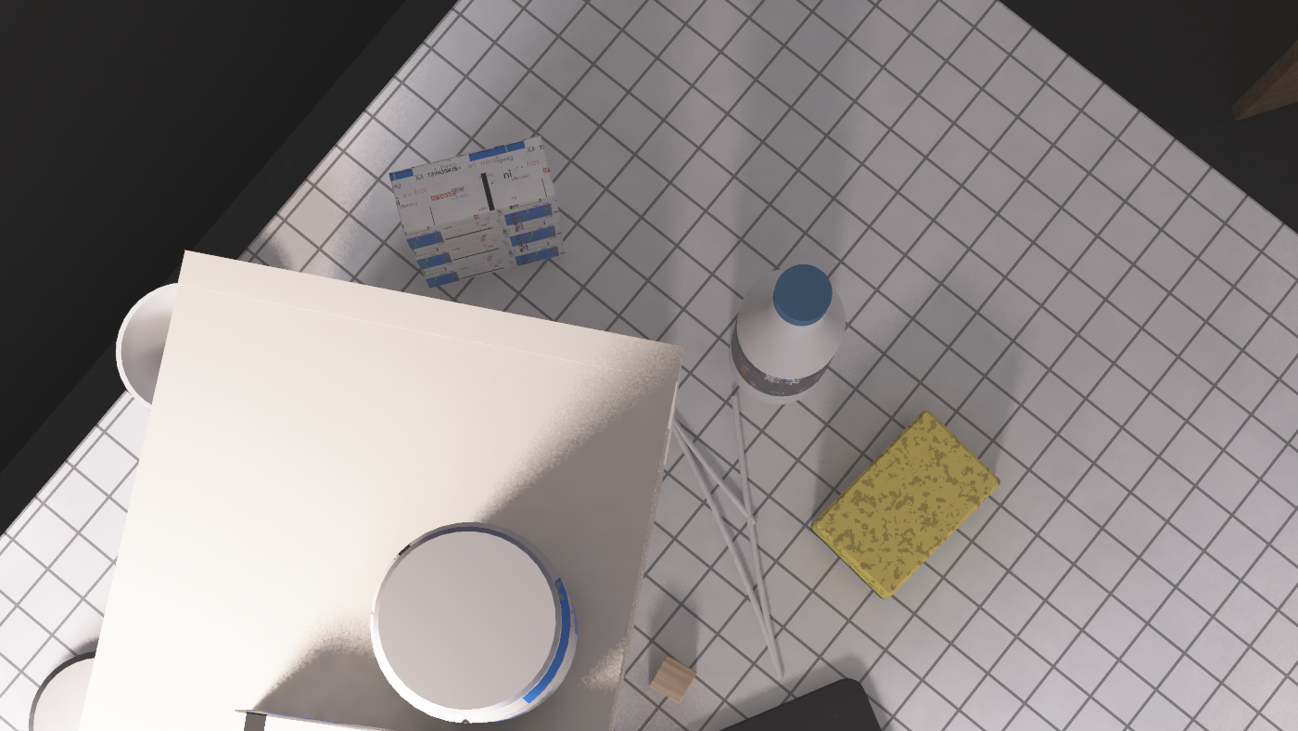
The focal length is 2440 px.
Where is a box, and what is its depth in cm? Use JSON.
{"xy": [479, 211], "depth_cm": 133.4}
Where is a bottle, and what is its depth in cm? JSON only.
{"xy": [786, 334], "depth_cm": 131.7}
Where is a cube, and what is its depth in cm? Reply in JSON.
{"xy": [672, 679], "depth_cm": 145.1}
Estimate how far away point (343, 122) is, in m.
2.327
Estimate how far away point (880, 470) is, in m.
1.455
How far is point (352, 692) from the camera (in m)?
1.079
